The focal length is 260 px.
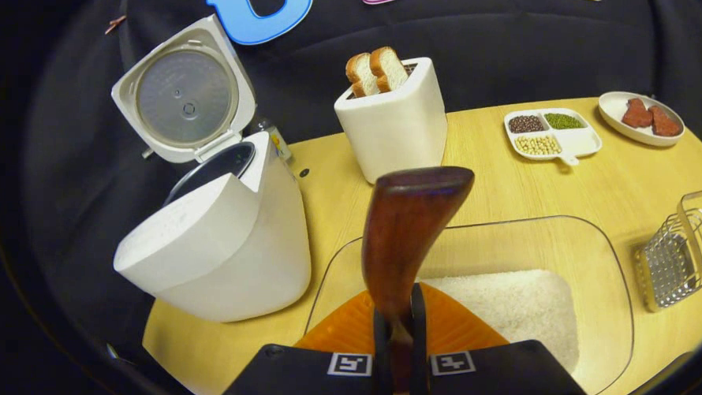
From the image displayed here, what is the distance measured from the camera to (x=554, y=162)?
287 millimetres

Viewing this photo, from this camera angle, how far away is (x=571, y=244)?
0.20 metres

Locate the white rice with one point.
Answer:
(515,303)

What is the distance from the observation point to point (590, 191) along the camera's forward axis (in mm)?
222

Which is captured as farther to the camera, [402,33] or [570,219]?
[402,33]

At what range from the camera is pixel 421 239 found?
7.7cm

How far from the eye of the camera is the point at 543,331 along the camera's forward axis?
0.14 metres

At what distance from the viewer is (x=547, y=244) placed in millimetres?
215

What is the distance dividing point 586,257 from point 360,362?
0.27m

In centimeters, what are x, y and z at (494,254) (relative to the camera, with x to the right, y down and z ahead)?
(15.6, 7.6, 24.3)

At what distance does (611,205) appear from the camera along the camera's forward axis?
0.622 feet

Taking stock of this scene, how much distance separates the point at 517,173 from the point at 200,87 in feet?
1.74

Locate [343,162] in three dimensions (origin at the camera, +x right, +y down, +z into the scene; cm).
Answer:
(-1.7, -8.4, 52.6)

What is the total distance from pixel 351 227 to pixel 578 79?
0.73m

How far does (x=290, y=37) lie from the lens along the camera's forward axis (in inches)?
20.80

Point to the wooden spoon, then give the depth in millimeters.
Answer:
(408,232), 76 millimeters

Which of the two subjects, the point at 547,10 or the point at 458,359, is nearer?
the point at 458,359

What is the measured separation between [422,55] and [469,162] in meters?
0.36

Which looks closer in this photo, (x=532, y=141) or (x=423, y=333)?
(x=423, y=333)
